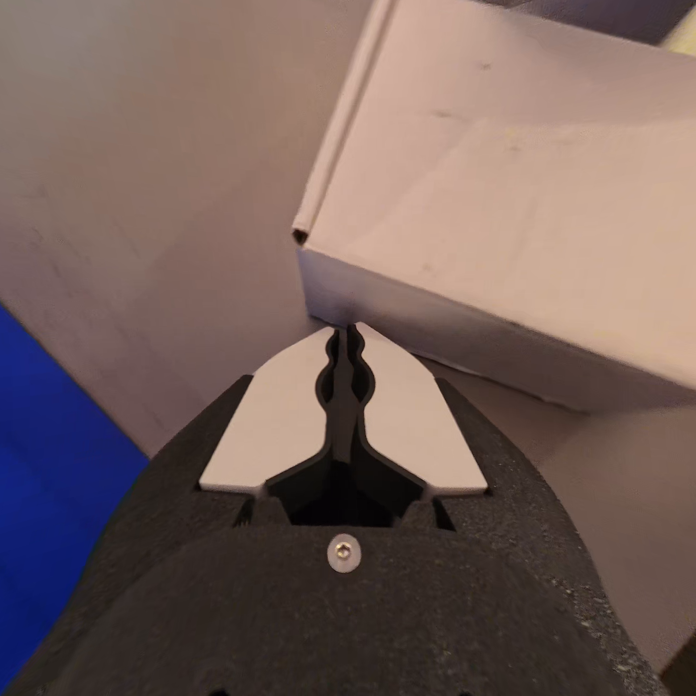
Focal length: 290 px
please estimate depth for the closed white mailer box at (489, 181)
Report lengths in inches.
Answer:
3.9
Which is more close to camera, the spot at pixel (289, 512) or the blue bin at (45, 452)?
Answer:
spot at pixel (289, 512)
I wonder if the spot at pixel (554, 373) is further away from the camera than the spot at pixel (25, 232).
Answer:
no
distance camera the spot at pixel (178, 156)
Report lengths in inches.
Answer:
6.5
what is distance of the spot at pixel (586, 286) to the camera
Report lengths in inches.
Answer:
3.6
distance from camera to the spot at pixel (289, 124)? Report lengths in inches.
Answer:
6.4
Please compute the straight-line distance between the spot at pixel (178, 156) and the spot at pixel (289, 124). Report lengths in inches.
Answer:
2.6
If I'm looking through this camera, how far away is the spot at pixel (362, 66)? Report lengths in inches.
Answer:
4.1
